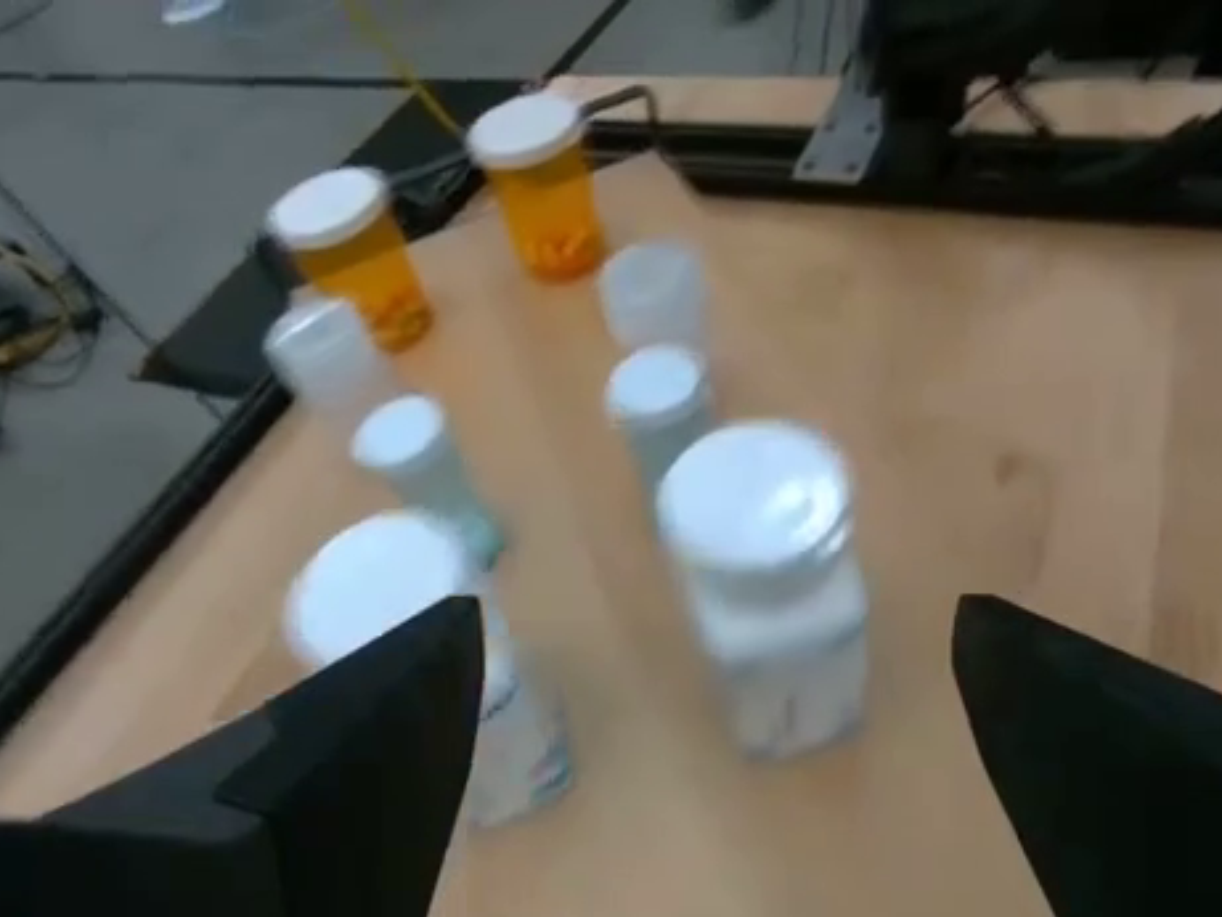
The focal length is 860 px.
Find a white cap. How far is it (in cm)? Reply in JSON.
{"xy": [520, 133], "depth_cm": 33.9}
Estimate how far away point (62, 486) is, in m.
1.980
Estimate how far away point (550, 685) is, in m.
0.259
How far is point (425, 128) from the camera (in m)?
2.737
